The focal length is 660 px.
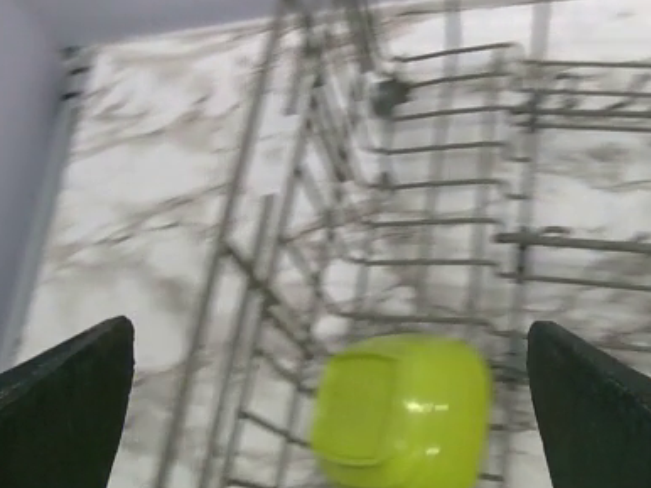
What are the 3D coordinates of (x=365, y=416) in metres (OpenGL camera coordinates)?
(0.021, -0.088, -0.337)

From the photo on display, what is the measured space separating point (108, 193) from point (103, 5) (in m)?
0.188

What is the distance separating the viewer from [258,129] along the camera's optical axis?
0.568 metres

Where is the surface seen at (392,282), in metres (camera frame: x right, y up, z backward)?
(0.049, -0.028, -0.481)

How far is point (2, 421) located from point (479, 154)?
0.458 m

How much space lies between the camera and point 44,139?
641 millimetres

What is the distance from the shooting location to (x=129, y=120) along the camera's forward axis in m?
0.605

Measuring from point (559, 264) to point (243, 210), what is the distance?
246 mm

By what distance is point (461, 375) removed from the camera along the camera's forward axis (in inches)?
13.28

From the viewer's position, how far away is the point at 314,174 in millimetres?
536

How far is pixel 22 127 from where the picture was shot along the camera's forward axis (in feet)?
2.015

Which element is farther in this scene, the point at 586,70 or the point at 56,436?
the point at 586,70

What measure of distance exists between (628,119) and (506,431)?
0.843ft

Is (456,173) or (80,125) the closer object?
(456,173)

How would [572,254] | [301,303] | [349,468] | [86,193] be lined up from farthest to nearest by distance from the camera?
[86,193] → [301,303] → [572,254] → [349,468]

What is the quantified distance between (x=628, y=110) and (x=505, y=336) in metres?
0.206

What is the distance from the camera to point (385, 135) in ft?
1.759

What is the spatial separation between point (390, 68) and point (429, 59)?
34 millimetres

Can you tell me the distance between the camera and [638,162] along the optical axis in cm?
47.7

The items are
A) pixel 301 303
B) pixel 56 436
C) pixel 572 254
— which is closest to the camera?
pixel 56 436

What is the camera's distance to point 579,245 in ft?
1.501

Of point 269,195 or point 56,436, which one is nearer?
point 56,436

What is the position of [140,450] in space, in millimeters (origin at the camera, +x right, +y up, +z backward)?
(-129, -145, -469)
